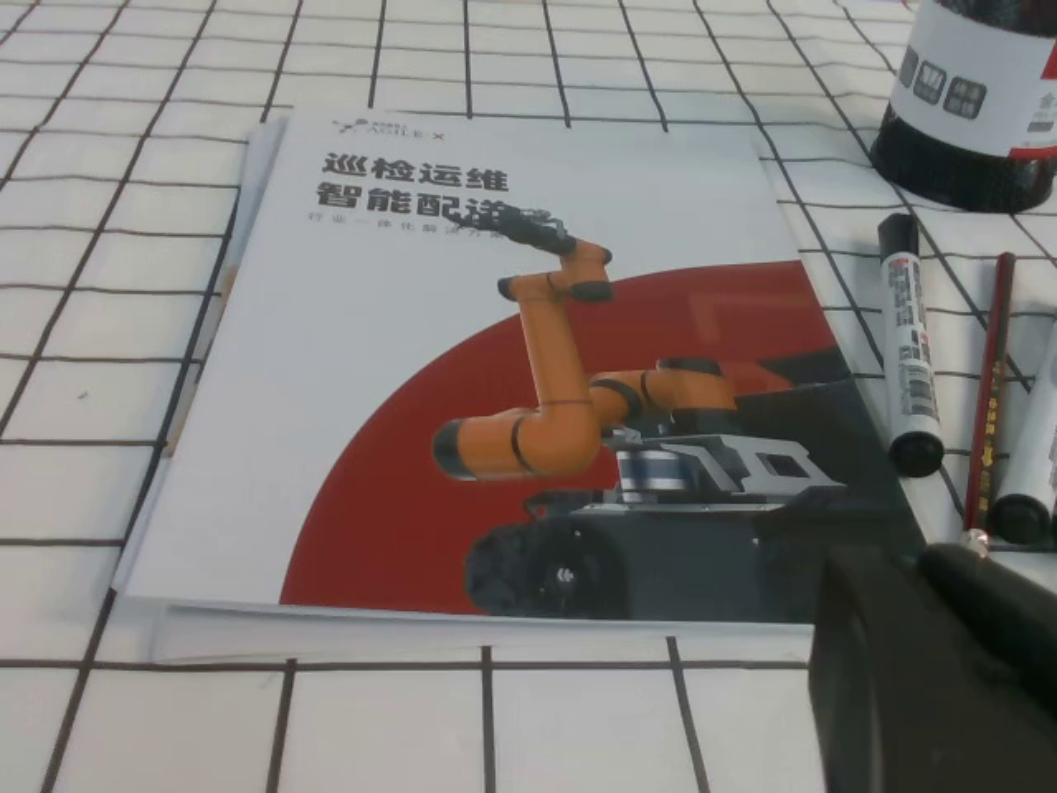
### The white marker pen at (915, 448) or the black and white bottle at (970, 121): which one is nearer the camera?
white marker pen

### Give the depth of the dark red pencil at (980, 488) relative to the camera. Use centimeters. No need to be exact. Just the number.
31

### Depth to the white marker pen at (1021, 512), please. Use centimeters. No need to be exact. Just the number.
29

